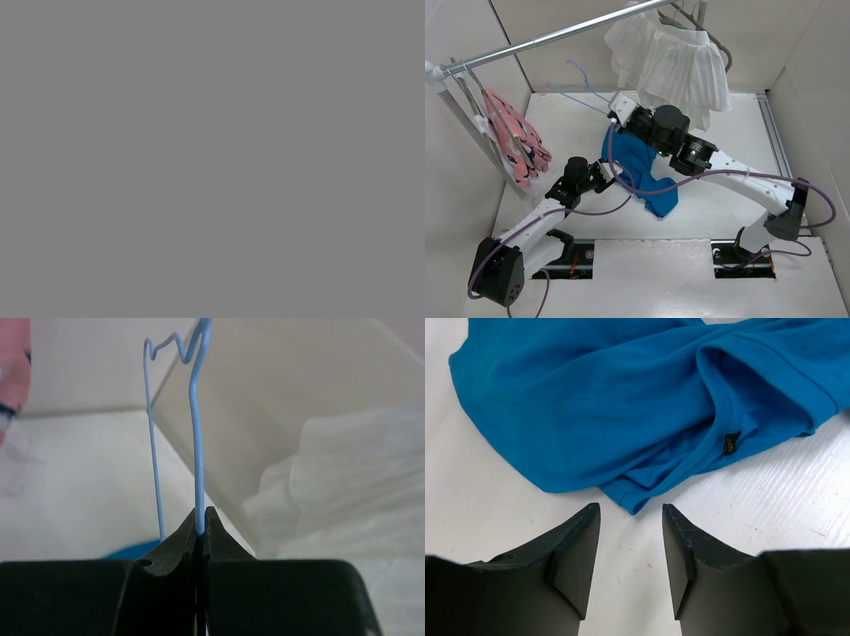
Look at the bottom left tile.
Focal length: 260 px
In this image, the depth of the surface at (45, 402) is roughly 60.1 cm.
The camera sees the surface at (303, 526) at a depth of 34.8 cm.
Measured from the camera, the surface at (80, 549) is 49.2 cm away.
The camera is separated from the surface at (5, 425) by 30.7 cm.
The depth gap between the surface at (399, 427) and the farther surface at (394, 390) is 19.5 cm.
